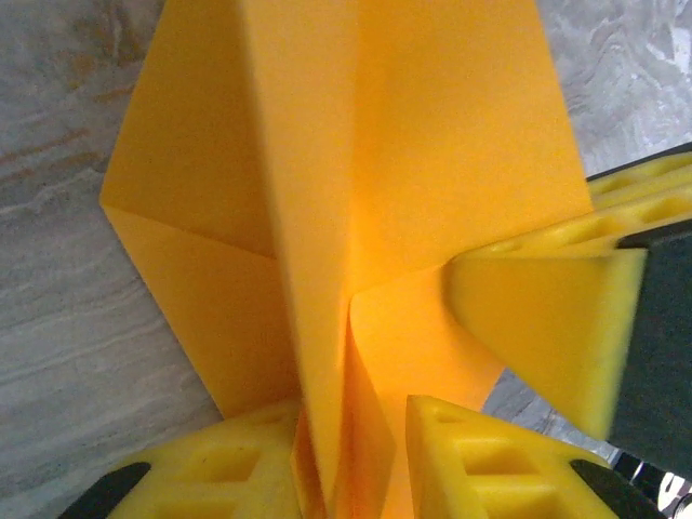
From where the picture was taken, pixel column 369, row 100 is about 3in away.
Checking pixel column 637, row 475 against pixel column 10, row 260, the farther from the camera turns out to be pixel column 637, row 475.
From the viewpoint of this photo, pixel column 511, row 300 is 3in away.
A straight line from pixel column 138, row 218 to pixel column 369, row 100 would be 2in long.
In the real scene, pixel column 637, row 475 and pixel column 424, row 116 are separated by 11in, point to point.
Going straight from pixel column 511, row 300 to pixel column 10, row 260 covers 3in.
